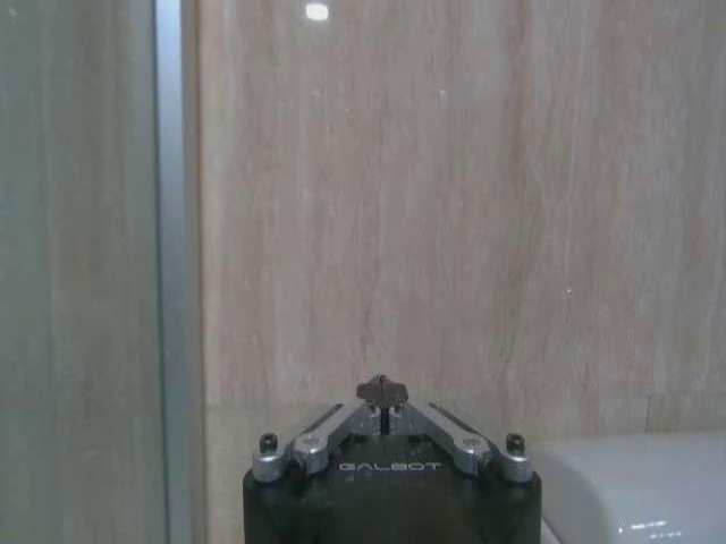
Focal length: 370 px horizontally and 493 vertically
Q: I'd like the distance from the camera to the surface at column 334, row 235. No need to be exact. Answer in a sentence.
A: Looking through the camera, the surface at column 334, row 235 is about 39 centimeters away.
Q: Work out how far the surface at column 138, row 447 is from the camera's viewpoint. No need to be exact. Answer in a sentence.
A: The camera sees the surface at column 138, row 447 at a depth of 37 centimeters.
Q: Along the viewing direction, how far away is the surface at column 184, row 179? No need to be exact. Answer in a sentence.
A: The surface at column 184, row 179 sits 35 centimeters from the camera.
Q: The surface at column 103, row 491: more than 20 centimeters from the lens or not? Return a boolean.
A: true
